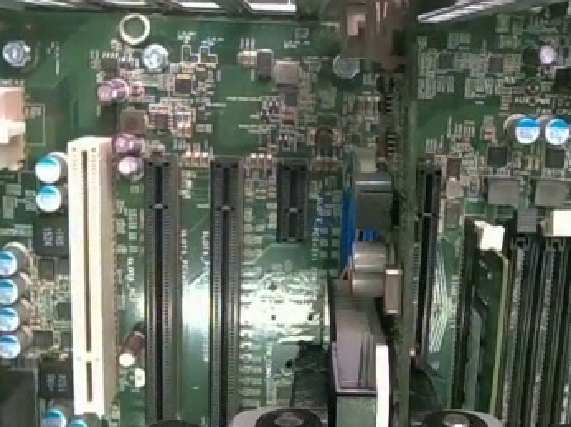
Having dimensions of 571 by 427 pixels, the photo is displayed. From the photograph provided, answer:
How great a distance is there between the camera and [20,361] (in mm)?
221

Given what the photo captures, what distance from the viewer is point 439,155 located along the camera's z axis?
20.4cm

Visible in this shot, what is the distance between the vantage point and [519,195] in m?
0.204

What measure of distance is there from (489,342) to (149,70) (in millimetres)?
134

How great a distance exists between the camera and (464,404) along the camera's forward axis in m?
0.216

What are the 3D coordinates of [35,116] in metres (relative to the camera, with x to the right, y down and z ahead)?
(-0.077, -0.030, 0.205)

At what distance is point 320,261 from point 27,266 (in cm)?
9.4

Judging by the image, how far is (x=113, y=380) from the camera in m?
0.217

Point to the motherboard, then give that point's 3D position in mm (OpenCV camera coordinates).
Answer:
(233,94), at (-16, -37, 202)

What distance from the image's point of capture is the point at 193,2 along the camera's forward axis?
0.187 metres

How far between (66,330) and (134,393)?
0.031m

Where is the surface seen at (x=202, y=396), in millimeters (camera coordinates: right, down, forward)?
(-27, 61, 224)

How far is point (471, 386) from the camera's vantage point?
0.703 ft

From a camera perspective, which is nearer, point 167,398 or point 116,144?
point 116,144

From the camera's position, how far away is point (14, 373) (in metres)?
0.220

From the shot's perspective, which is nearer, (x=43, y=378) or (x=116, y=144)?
(x=116, y=144)

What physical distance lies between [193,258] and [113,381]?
48 mm

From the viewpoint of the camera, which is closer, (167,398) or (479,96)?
(479,96)

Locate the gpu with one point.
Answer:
[362, 360]
